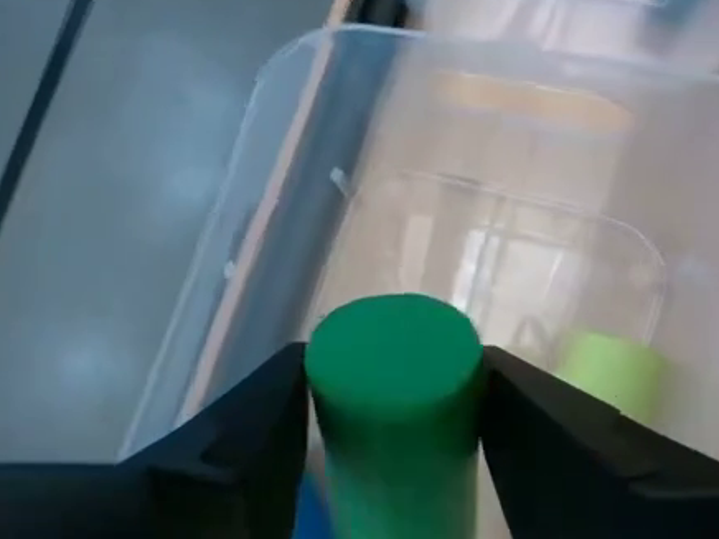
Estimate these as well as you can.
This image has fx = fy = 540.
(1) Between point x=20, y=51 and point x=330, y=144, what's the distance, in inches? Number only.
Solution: 70.2
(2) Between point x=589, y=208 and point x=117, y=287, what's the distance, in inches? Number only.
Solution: 51.0
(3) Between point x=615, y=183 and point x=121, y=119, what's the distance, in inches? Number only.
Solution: 57.3
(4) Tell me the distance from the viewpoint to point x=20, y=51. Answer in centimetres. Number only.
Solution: 155.2
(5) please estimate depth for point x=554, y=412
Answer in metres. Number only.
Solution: 0.075
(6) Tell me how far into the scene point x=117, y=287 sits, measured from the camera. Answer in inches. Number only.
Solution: 51.1
